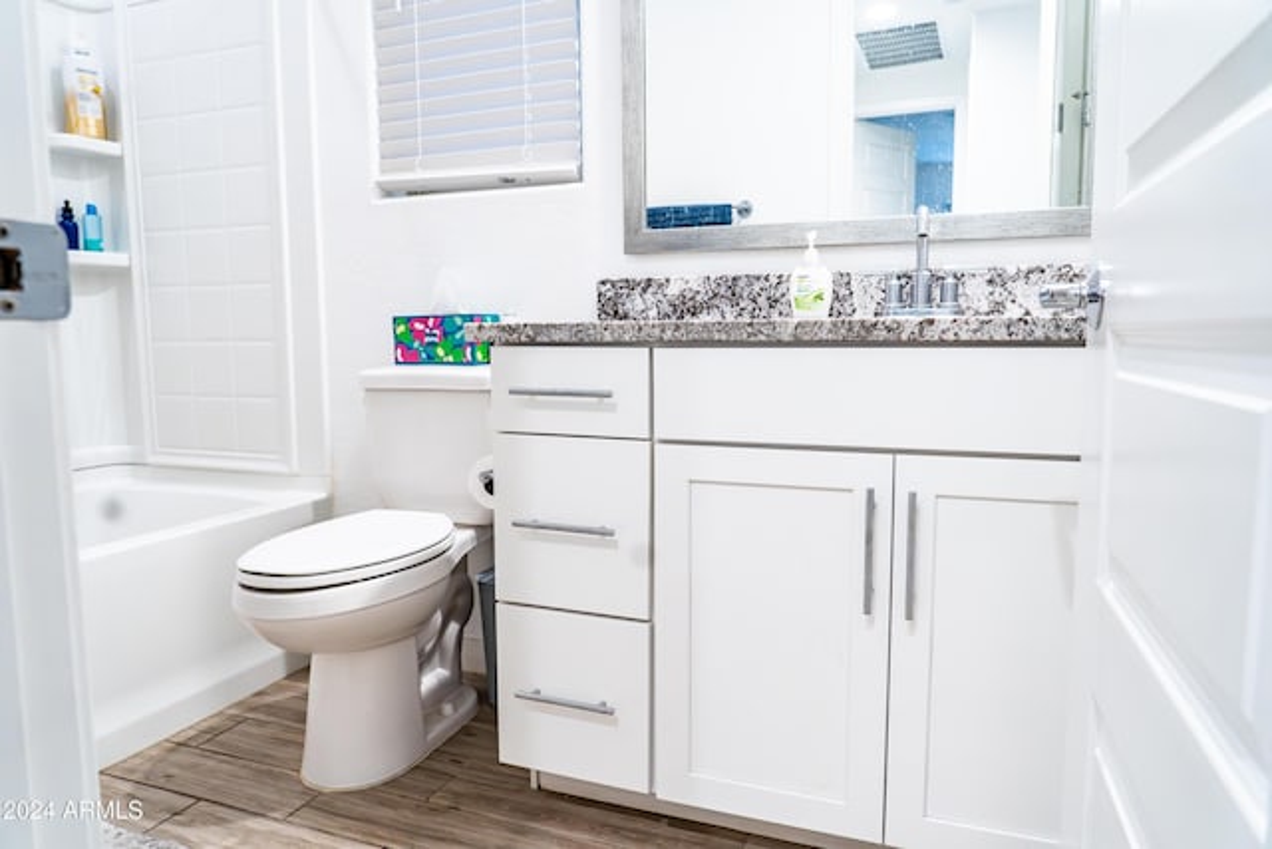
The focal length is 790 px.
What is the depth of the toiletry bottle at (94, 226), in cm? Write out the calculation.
Edges: (91, 202), (94, 251)
True size ≈ 14.8 cm
Size in the image = sqrt((94 - 91)^2 + (251 - 202)^2) = 49 px
Depth = focal length * true size / size in the image = 790 * 14.8 / 49 = 238.6 cm
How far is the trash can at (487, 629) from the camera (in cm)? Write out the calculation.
Edges: (485, 570), (489, 703)
True size ≈ 31.4 cm
Size in the image = sqrt((489 - 485)^2 + (703 - 570)^2) = 133 px
Depth = focal length * true size / size in the image = 790 * 31.4 / 133 = 186.5 cm
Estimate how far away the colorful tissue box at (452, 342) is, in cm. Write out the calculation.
Edges: (392, 320), (500, 320)
True size ≈ 27.1 cm
Size in the image = 500 - 392 = 108 px
Depth = focal length * true size / size in the image = 790 * 27.1 / 108 = 198.2 cm
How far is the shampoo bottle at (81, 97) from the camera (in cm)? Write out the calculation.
Edges: (81, 42), (87, 138)
True size ≈ 28.0 cm
Size in the image = sqrt((87 - 81)^2 + (138 - 42)^2) = 96 px
Depth = focal length * true size / size in the image = 790 * 28.0 / 96 = 230.4 cm
